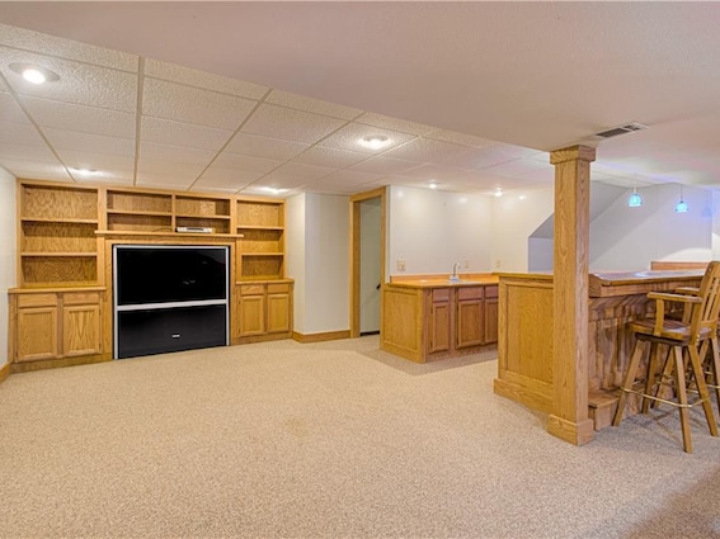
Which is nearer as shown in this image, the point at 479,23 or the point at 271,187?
the point at 479,23

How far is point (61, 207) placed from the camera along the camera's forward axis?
205 inches

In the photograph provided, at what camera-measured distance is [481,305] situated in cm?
517

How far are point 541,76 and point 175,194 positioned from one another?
203 inches

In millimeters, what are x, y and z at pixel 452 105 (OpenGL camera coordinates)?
(484, 854, -2138)

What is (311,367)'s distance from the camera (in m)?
4.62

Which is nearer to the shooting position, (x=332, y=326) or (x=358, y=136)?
(x=358, y=136)

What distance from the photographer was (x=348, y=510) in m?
2.02

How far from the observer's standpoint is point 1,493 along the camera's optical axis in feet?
7.15

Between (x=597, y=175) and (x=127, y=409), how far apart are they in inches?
209

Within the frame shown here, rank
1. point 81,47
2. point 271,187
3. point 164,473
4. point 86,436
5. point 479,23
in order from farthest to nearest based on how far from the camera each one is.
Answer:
point 271,187 → point 86,436 → point 164,473 → point 81,47 → point 479,23

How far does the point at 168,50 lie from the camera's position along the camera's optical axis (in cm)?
157

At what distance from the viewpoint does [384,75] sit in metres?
1.79

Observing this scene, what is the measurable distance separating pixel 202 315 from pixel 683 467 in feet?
17.0

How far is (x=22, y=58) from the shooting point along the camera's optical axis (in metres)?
1.94

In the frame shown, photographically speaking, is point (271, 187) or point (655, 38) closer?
point (655, 38)

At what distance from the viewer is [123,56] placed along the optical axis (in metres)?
1.91

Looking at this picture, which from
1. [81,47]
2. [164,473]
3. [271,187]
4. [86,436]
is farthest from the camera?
[271,187]

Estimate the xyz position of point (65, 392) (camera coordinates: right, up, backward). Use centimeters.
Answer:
(-271, -113, -383)

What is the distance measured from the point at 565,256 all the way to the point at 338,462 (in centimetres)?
202

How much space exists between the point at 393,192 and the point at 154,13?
4221 mm

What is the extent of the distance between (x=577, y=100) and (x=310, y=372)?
3.47m

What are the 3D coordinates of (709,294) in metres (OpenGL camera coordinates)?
(2.32, -0.17, -2.70)
